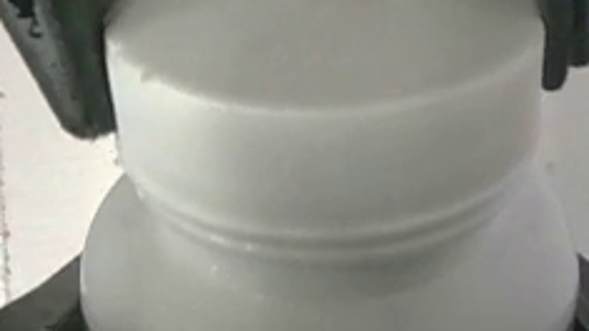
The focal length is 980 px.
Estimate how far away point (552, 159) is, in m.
0.28
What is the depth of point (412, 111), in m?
0.07
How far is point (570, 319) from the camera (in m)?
0.10
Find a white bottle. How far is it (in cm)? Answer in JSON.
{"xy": [332, 274], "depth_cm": 7.9}
